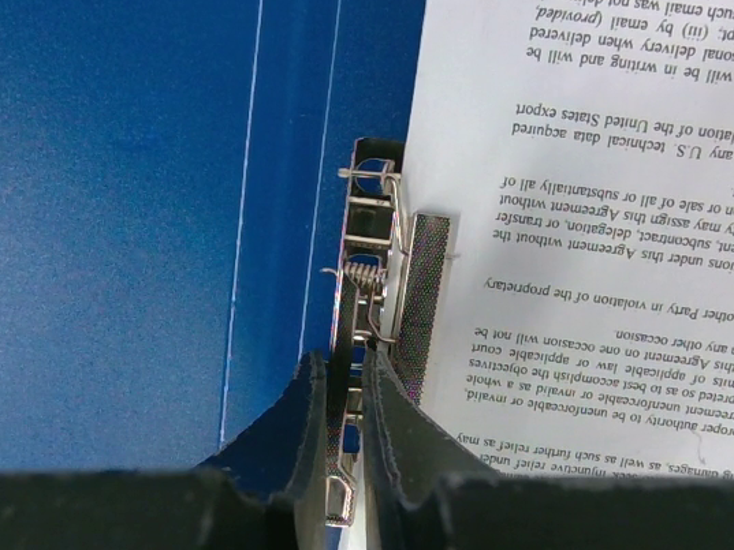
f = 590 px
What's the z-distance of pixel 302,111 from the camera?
approximately 16.2 cm
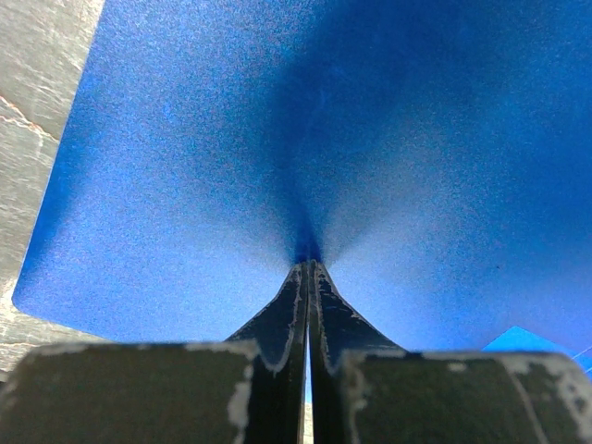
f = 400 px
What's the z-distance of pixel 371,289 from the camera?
approximately 15.8 cm
